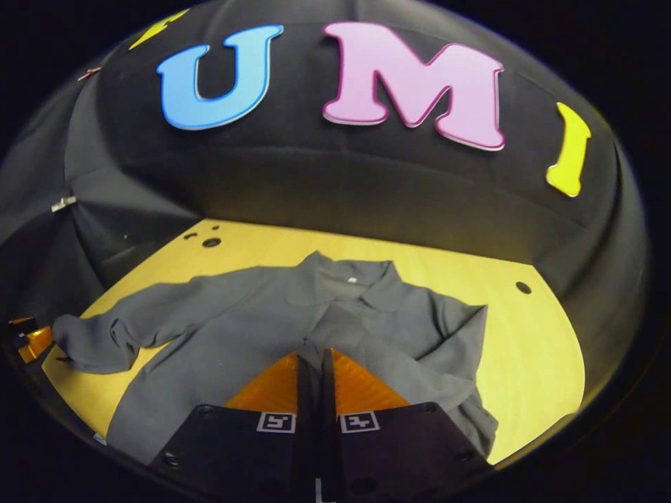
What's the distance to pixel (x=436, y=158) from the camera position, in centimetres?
~38.0cm
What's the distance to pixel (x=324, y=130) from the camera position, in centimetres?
~37.1cm
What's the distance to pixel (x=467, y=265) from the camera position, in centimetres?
~51.4cm
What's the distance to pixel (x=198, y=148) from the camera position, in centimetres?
~40.0cm
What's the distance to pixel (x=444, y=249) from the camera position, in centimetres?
~57.2cm
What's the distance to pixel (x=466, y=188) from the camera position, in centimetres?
~41.8cm
